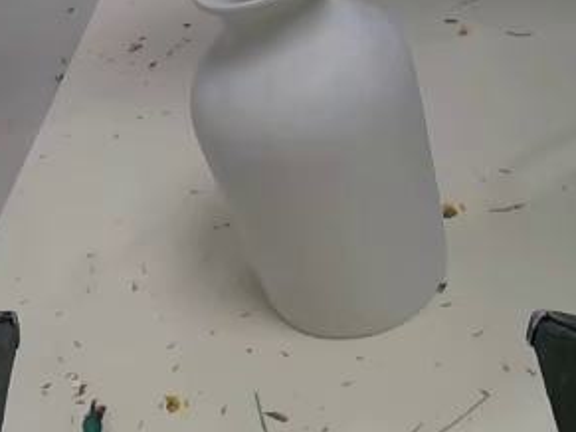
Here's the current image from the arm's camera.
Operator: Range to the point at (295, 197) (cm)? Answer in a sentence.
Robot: The estimated depth of the point at (295, 197) from the camera is 25.4 cm.
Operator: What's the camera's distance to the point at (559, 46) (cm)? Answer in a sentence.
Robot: Looking through the camera, the point at (559, 46) is about 40.0 cm away.
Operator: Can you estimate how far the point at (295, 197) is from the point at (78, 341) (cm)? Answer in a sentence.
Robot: From the point at (78, 341) to the point at (295, 197) it is 14.9 cm.
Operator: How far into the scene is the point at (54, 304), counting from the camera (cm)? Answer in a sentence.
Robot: Relative to the camera, the point at (54, 304) sits at a depth of 37.1 cm.
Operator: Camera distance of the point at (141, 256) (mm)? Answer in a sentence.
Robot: From the viewpoint of this photo, the point at (141, 256) is 379 mm away.
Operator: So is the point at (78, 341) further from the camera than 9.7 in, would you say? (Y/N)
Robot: Y
